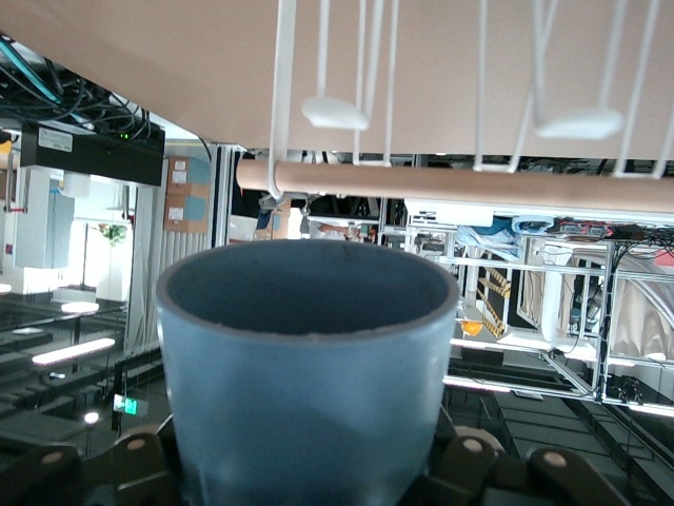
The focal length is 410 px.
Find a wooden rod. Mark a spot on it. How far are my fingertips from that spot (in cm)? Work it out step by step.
Where the fingertips would meet: at (314, 412), depth: about 16.4 cm
Wooden rod: at (453, 189), depth: about 17.1 cm
Forward = object depth - fingertip depth = 17.1 - 16.4 = 0.7 cm
Right of the fingertips: about 5.8 cm
Down from the fingertips: about -9.1 cm
Straight-line distance = sqrt(forward^2 + right^2 + down^2) = sqrt(0.7^2 + 5.8^2 + (-9.1)^2) = 10.8 cm
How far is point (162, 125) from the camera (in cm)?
84.1
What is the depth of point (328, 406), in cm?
7.8
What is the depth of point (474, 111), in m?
0.57
